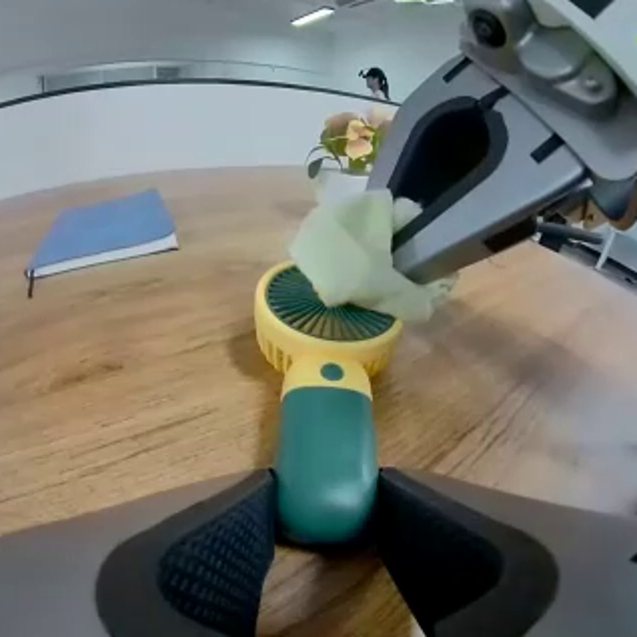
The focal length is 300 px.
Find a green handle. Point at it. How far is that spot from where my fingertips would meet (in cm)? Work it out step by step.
Where the fingertips would meet: pixel (341, 465), depth ≈ 11.0 cm
Green handle: pixel (325, 469), depth ≈ 9.5 cm
Ahead = object depth - fingertip depth = 9.5 - 11.0 = -1.5 cm
Right of the fingertips ≈ -0.6 cm
Down from the fingertips ≈ -0.6 cm
Straight-line distance = sqrt(ahead^2 + right^2 + down^2) = sqrt((-1.5)^2 + (-0.6)^2 + (-0.6)^2) = 1.7 cm
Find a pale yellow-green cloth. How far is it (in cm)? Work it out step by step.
Location: (343, 249)
Edges: (340, 202), (397, 317)
Apparent size = sqrt((397 - 340)^2 + (317 - 202)^2) = 128 px
Physical size ≈ 6.1 cm
Depth = focal length * physical size / apparent size = 300 * 6.1 / 128 = 14.3 cm
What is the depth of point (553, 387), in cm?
17.3
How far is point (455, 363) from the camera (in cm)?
18.5
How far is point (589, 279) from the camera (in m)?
0.368
